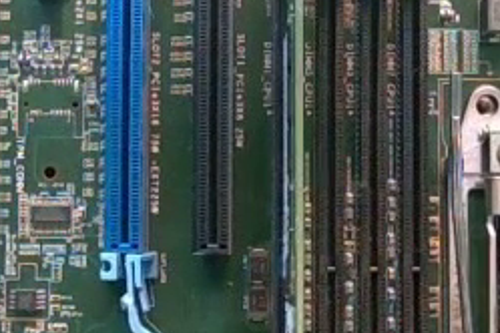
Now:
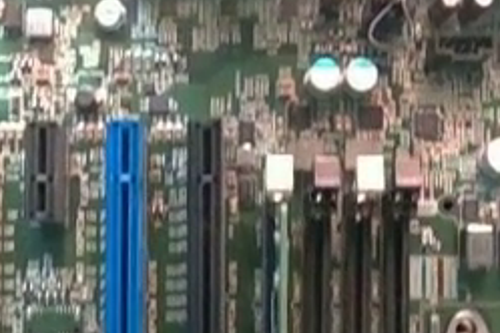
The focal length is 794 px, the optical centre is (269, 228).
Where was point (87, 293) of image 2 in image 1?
[86, 65]
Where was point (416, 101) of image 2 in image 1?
out of view
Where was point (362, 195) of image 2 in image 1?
out of view
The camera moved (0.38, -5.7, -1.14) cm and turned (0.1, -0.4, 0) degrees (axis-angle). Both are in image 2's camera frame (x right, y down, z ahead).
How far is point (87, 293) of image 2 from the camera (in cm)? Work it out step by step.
In image 1: (86, 65)
Lens distortion: small
Corrected for the turn = (86, 65) rotated by (-0.1, 0.4, 0) degrees = (92, 67)
Disparity in y = 67 − 293 = -226 px
Pixels from centre = 67 − 228 = -161 px
Depth = (focal length × move down − pixels from centre × move ahead) / disparity = (794 × (-5.7) − (-161) × (-1.14)) / (-226) = (-4525.8 − 183.54) / (-226) = -4709.34 / (-226) = 20.8 cm
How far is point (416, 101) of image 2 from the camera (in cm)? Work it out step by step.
In image 1: out of view, so can't triangulate
Depth by eye ≈ 20.9 cm
